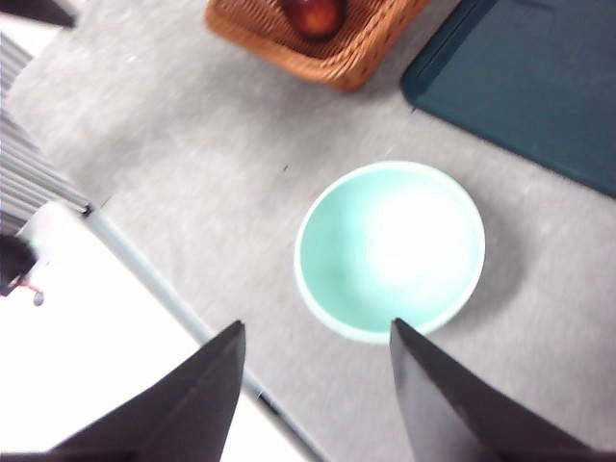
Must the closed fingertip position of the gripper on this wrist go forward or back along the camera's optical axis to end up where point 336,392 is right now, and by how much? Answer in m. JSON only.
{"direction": "forward", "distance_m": 0.182}

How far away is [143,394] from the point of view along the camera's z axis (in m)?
0.08

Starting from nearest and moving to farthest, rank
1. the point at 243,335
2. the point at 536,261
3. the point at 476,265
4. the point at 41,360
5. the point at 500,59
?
the point at 243,335, the point at 476,265, the point at 536,261, the point at 500,59, the point at 41,360

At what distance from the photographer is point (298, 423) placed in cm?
30.6

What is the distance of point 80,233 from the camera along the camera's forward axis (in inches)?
18.29

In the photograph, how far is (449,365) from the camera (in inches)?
3.67

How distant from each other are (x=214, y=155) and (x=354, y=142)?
14.7cm

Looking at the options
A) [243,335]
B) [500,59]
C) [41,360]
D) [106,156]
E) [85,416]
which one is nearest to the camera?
[243,335]

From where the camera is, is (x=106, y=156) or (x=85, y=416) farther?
(x=106, y=156)

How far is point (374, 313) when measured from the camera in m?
0.30

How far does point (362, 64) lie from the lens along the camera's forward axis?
36.7 centimetres

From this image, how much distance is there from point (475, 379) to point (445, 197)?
0.21 metres

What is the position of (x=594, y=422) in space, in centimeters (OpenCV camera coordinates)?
(15.8, 11.0, 24.6)

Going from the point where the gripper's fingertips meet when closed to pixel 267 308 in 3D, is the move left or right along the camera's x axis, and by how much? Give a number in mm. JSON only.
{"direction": "left", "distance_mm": 40}

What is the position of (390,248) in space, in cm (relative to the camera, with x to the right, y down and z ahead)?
(5.7, 1.5, 33.0)

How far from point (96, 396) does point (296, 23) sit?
37.5cm

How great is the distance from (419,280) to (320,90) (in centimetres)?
20.9

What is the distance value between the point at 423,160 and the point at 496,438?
29.8cm

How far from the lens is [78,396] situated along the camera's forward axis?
1.262 feet

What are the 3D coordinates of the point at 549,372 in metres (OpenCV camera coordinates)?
(0.141, 0.087, 0.263)

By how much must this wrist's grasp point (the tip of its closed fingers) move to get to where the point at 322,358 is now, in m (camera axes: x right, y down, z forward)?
(0.004, 0.065, 0.195)

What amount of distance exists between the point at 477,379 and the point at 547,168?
267 millimetres

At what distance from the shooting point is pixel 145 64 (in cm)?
53.4

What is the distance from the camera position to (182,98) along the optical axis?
485 millimetres

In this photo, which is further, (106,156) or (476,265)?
(106,156)

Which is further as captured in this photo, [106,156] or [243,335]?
[106,156]

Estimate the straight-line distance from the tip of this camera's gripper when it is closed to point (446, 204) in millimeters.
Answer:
196
